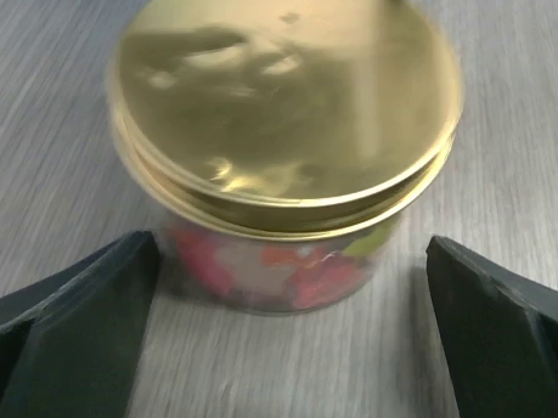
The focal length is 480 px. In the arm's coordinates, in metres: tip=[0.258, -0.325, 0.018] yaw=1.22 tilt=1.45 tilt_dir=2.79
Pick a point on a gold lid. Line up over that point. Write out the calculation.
Gold lid: pixel (276, 83)
Spot straight below the gripper: (293, 244)
Offset right in the image ≈ -0.004 m
Offset up in the image ≈ 0.011 m
Image right, in the arm's axes = (cos(yaw), sin(yaw)) = (cos(1.22), sin(1.22)) = (0.344, 0.939)
Image up, in the arm's axes = (-sin(yaw), cos(yaw)) = (-0.939, 0.344)
Move = offset right × image right + offset up × image up = -0.004 × (0.344, 0.939) + 0.011 × (-0.939, 0.344) = (-0.012, 0.000) m
Goal = tip + move = (0.258, -0.325) + (-0.012, 0.000) = (0.246, -0.325) m
Length of the move = √((-0.012)² + 0.000²) = 0.012 m
Already lined up (within 0.02 m)? 0.012 < 0.02, so yes
